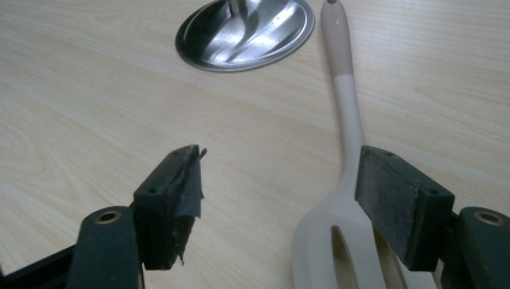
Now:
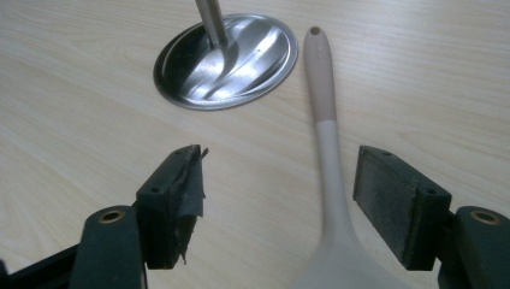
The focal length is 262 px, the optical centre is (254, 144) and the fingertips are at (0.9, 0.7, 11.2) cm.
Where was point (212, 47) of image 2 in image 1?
[232, 15]
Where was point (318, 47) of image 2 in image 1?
[335, 16]
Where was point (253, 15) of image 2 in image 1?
out of view
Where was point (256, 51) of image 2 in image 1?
[276, 19]
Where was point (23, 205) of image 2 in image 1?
[55, 154]
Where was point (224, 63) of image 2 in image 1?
[245, 29]
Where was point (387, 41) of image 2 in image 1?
[402, 11]
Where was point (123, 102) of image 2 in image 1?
[146, 67]
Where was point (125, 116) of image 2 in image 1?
[148, 78]
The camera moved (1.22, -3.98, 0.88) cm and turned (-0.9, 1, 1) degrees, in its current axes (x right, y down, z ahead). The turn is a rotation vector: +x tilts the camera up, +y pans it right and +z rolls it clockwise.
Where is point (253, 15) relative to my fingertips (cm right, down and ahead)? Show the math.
In image 1: out of view, so can't triangulate
Depth by eye ≈ 29.1 cm
Right of the camera = (x - centre x) · depth / focal length = (253 - 254) · 29.1 / 262 = -0.1 cm
Down from the camera = (y - centre y) · depth / focal length = (15 - 144) · 29.1 / 262 = -14.3 cm
Offset = (right, down, depth) - fingertips = (-0.1, -14.3, 29.1) - (0.9, 0.7, 11.2) = (-1.0, -15.0, 17.9) cm
Would the fingertips close on that exact spot? no
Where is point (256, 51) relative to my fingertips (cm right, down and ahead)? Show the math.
In image 1: (276, 19)
Lens distortion: small
Without the rotation = (276, 19) rotated by (0.9, -1, -1) degrees = (269, 14)
Shift in y = 14 - 51 = -37 px
Pixels from centre = 14 - 144 = -130 px
Depth = (focal length · move down - pixels from centre · move ahead) / shift = (262 · (-3.98) - (-130) · 0.88) / (-37) = (-1042.76 - (-114.4)) / (-37) = -928.36 / (-37) = 25.1 cm
Right of the camera = (x - centre x) · depth / focal length = (256 - 254) · 25.1 / 262 = 0.2 cm
Down from the camera = (y - centre y) · depth / focal length = (51 - 144) · 25.1 / 262 = -8.9 cm
Offset = (right, down, depth) - fingertips = (0.2, -8.9, 25.1) - (0.9, 0.7, 11.2) = (-0.7, -9.6, 13.9) cm
Would the fingertips close on that exact spot? no
